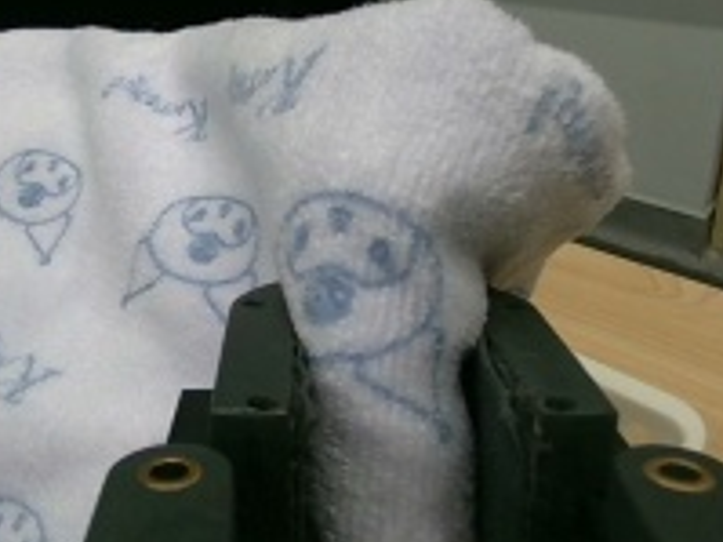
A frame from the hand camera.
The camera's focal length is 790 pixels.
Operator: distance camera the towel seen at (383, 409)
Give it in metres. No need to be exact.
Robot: 0.09
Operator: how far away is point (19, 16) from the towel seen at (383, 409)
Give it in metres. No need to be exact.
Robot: 1.06
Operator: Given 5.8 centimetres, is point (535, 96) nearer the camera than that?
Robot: no
